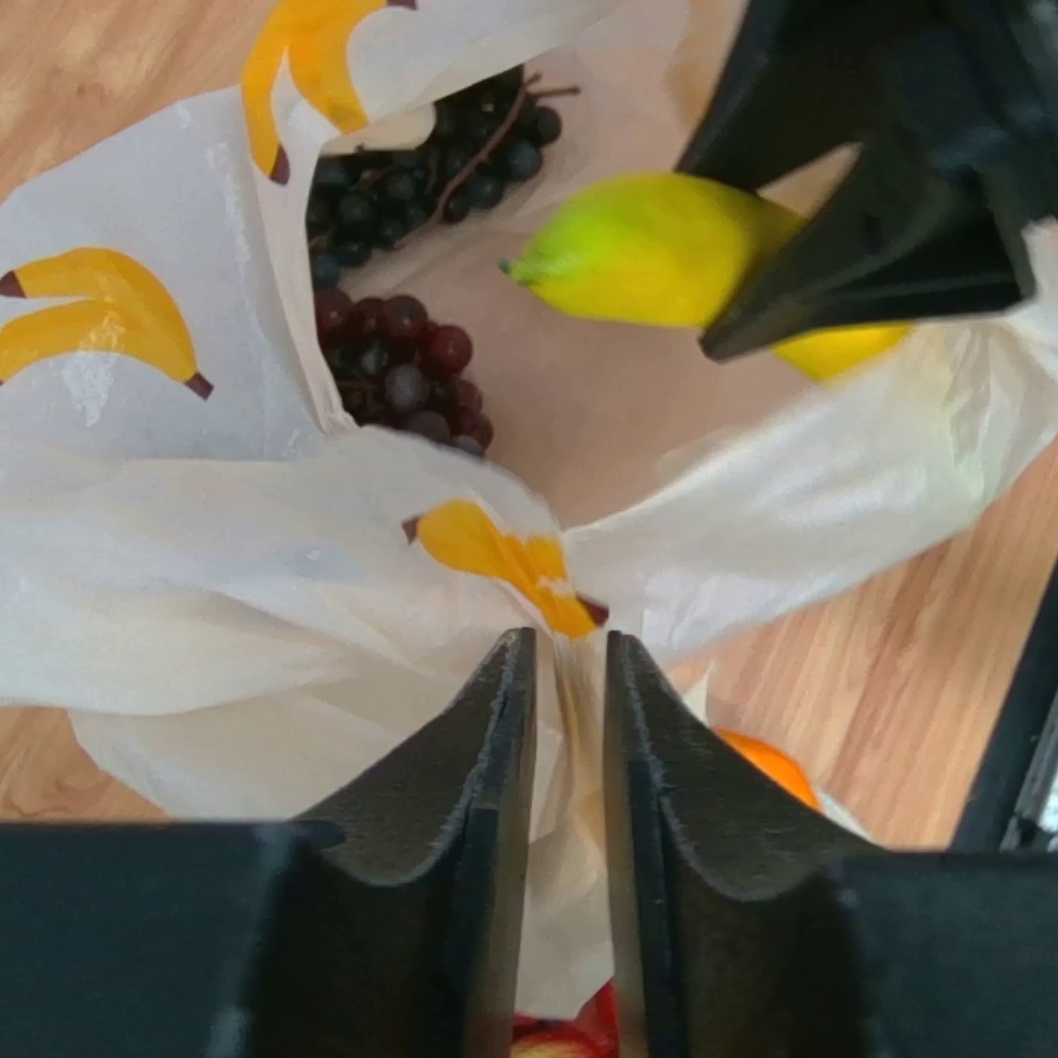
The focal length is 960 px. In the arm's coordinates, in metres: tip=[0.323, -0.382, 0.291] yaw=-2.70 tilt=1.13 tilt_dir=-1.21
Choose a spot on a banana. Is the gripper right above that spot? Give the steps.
Banana: pixel (642, 254)
Going straight down, the gripper lands at: (459, 731)
Error right in the image ~ 0.024 m
Error up in the image ~ 0.099 m
Image right, in the arm's axes = (cos(yaw), sin(yaw)) = (cos(-2.70), sin(-2.70)) = (-0.904, -0.427)
Image up, in the arm's axes = (-sin(yaw), cos(yaw)) = (0.427, -0.904)
Move = error right * image right + error up * image up = 0.024 * (-0.904, -0.427) + 0.099 * (0.427, -0.904) = (0.021, -0.100) m
New position = tip + move = (0.323, -0.382) + (0.021, -0.100) = (0.344, -0.482) m
Distance to move = sqrt(0.021**2 + (-0.100)**2) = 0.102 m
Lined up (within 0.02 m)? 0.102 >= 0.02, so no
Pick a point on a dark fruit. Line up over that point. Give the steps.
Dark fruit: pixel (447, 350)
Going straight down, the gripper lands at: (459, 731)
Error right in the image ~ -0.014 m
Error up in the image ~ 0.150 m
Image right, in the arm's axes = (cos(yaw), sin(yaw)) = (cos(-2.70), sin(-2.70)) = (-0.904, -0.427)
Image up, in the arm's axes = (-sin(yaw), cos(yaw)) = (0.427, -0.904)
Move = error right * image right + error up * image up = -0.014 * (-0.904, -0.427) + 0.150 * (0.427, -0.904) = (0.077, -0.130) m
New position = tip + move = (0.323, -0.382) + (0.077, -0.130) = (0.400, -0.512) m
Distance to move = sqrt(0.077**2 + (-0.130)**2) = 0.151 m
Lined up already (within 0.02 m)? 0.151 >= 0.02, so no
